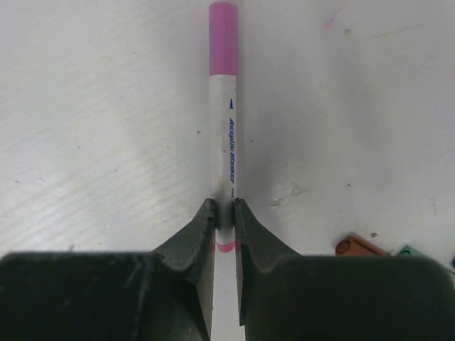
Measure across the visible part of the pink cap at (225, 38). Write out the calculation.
True span: about 1.3 cm
Endpoints: (209, 38), (237, 38)
Apparent span = 237 - 209 = 28 px
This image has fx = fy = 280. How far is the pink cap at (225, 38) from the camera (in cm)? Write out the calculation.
Depth = focal length * true span / apparent span = 280 * 1.3 / 28 = 13.0 cm
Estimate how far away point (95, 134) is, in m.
0.144
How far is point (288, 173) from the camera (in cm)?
14.9
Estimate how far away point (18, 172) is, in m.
0.150
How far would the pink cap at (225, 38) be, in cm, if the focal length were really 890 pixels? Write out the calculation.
Depth = focal length * true span / apparent span = 890 * 1.3 / 28 = 41.3 cm
